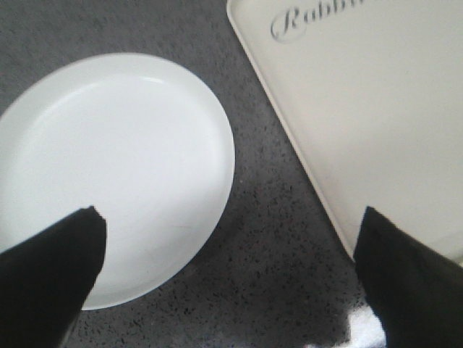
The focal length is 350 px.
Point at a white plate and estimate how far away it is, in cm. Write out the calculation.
Position in the image: (123, 133)
Opposite edges: (117, 54), (117, 304)
Span in the image = 304 - 54 = 250 px
Actual span ~ 18.4 cm
Distance = focal length * actual span / span in the image = 350 * 18.4 / 250 = 25.8 cm
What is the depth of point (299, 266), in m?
0.226
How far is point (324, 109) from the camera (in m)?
0.260
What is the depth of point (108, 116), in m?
0.283
